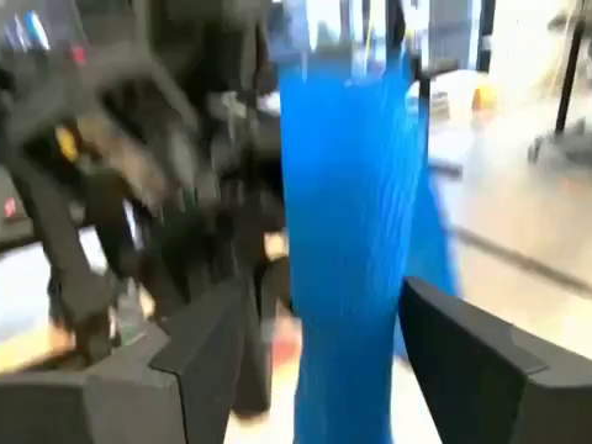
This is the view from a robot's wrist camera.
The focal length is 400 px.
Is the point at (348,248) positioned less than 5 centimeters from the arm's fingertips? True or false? True
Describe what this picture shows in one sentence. A blurry view of a cluttered indoor room, with two dark gripper fingers at the bottom on either side of a long bright blue object and dark mechanical-looking equipment behind it on the left.
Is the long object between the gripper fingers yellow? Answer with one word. No
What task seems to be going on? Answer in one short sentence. The gripper seems to be holding or grasping a long blue object.
